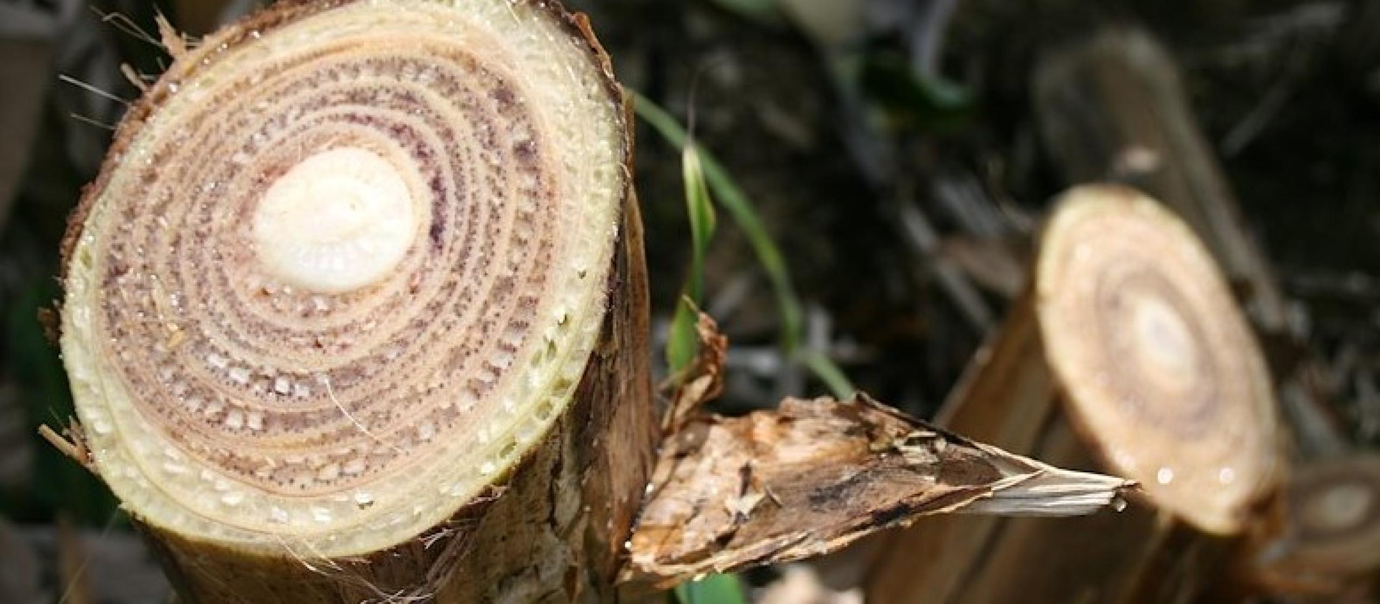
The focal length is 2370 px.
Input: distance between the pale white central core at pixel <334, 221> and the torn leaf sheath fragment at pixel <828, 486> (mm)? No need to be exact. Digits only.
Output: 155
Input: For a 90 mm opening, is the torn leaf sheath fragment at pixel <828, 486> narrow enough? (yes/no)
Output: yes
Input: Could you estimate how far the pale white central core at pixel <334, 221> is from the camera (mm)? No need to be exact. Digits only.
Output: 619
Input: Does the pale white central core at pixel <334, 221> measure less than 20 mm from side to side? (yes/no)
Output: no
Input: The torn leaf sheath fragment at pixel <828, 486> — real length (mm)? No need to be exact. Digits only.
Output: 134
